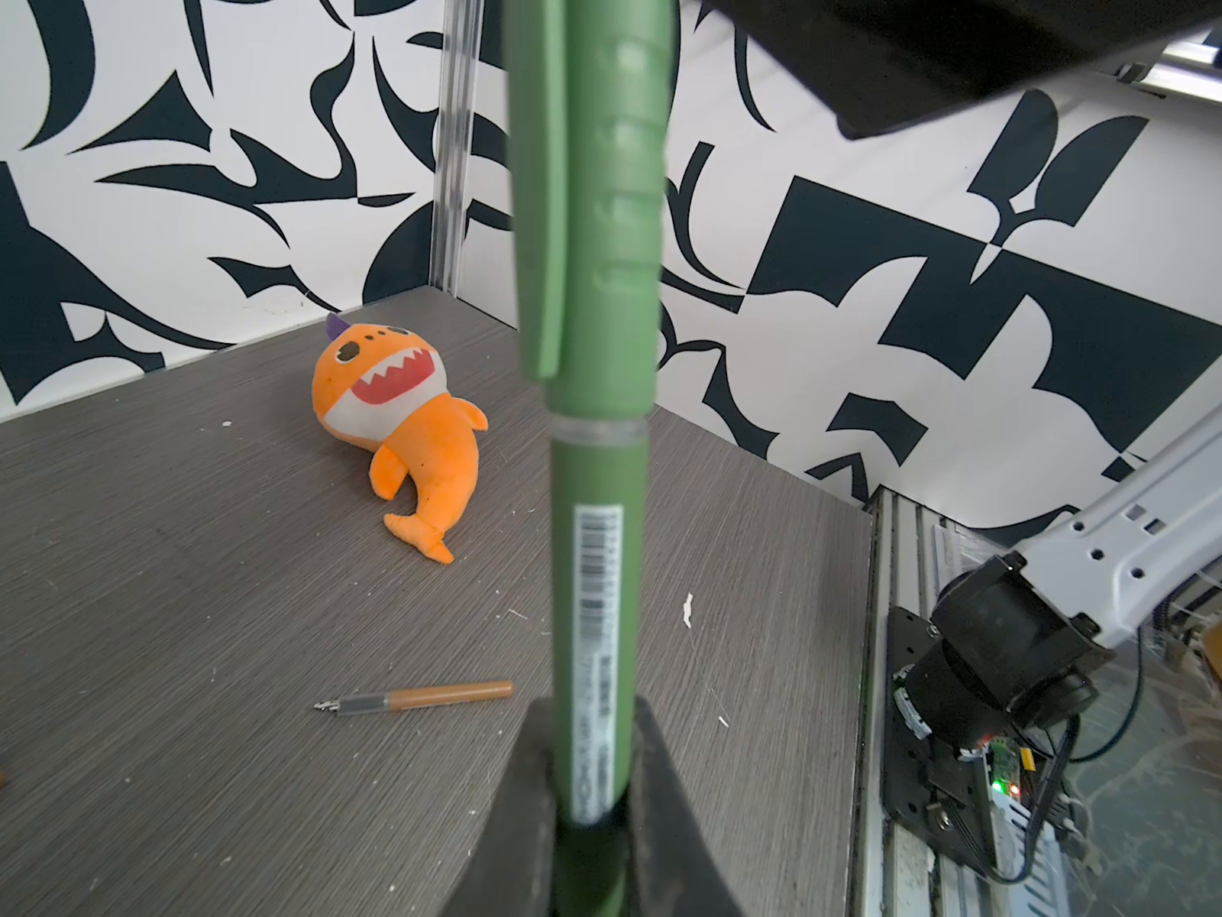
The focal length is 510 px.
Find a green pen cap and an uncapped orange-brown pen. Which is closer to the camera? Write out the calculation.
Green pen cap: pixel (587, 199), depth ~ 4.9 cm
Uncapped orange-brown pen: pixel (419, 698), depth ~ 33.2 cm
Comparison: 4.9 < 33.2
Closer to the camera: green pen cap
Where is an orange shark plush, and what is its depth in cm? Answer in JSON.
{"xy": [404, 421], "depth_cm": 45.2}
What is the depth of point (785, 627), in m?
0.461
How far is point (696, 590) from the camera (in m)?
0.470
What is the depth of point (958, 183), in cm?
51.8
